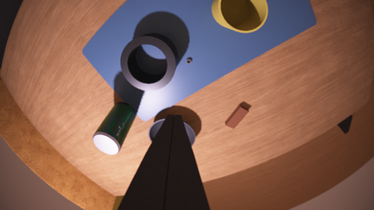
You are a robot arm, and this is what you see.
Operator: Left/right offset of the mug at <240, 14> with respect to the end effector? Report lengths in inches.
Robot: From here, 4.4 inches to the right.
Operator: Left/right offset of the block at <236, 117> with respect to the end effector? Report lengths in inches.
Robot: From here, 5.3 inches to the right.
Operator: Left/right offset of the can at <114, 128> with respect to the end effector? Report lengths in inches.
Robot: From here, 5.3 inches to the left.
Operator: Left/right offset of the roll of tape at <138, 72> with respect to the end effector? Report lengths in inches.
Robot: From here, 3.5 inches to the left.
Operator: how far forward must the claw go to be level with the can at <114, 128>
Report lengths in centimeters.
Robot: Around 10.3 centimeters forward.
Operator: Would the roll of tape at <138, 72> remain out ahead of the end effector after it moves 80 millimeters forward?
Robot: Yes
